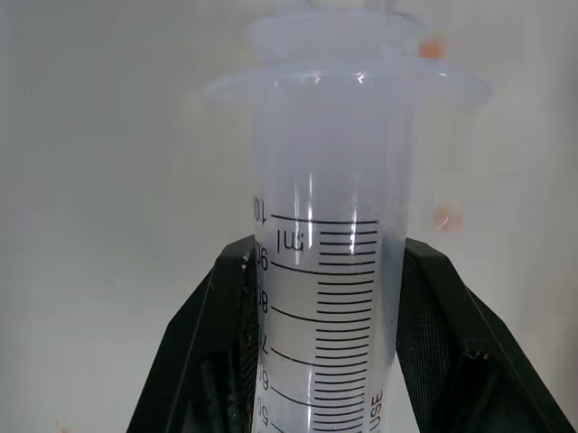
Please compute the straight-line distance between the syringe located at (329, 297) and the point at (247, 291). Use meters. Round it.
0.02 meters
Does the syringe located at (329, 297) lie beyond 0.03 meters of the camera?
yep
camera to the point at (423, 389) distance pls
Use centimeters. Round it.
7 centimeters
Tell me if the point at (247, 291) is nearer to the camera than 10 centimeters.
yep
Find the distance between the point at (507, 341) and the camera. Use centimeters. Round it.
6 centimeters
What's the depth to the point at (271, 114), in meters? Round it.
0.08 meters
